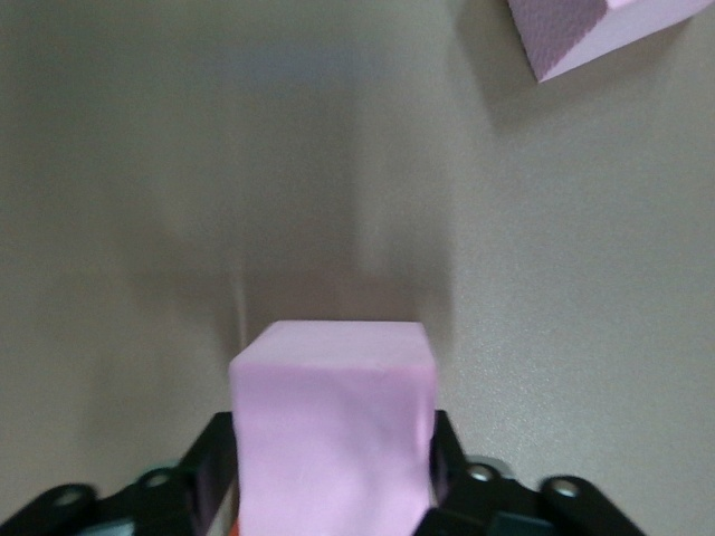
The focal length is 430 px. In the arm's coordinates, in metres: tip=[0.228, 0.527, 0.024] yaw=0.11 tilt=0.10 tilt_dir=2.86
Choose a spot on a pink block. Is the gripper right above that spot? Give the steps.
Pink block: at (333, 396)
Going straight down, the gripper lands at: (331, 427)
Error right in the picture ≈ 0.005 m
Error up in the picture ≈ 0.023 m
Picture right, in the arm's axes = (cos(yaw), sin(yaw)) = (cos(0.11), sin(0.11)) = (0.994, 0.110)
Picture up, in the arm's axes = (-sin(yaw), cos(yaw)) = (-0.110, 0.994)
Move = error right × picture right + error up × picture up = 0.005 × (0.994, 0.110) + 0.023 × (-0.110, 0.994) = (0.002, 0.023) m
New position = tip + move = (0.228, 0.527) + (0.002, 0.023) = (0.230, 0.550) m
Distance to move = √(0.002² + 0.023²) = 0.023 m
Lined up (within 0.02 m)? 0.023 ≥ 0.02, so no
